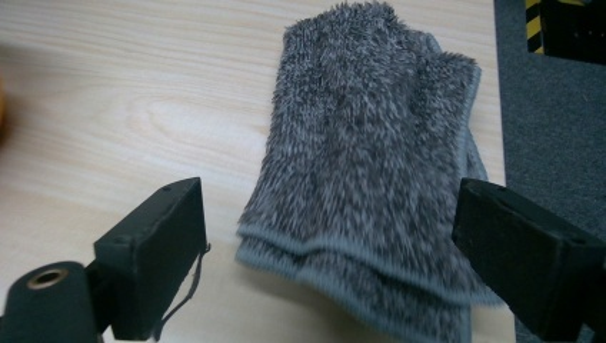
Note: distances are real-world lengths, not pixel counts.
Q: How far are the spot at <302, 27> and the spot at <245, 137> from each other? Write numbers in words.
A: Eight centimetres
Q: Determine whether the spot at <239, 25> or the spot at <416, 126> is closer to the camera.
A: The spot at <416, 126>
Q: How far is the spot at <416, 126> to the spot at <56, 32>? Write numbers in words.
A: Twenty-six centimetres
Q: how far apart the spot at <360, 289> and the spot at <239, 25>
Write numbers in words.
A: Twenty centimetres
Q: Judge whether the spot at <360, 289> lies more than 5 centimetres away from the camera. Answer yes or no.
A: Yes
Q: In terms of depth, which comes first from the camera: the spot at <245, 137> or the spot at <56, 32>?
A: The spot at <245, 137>
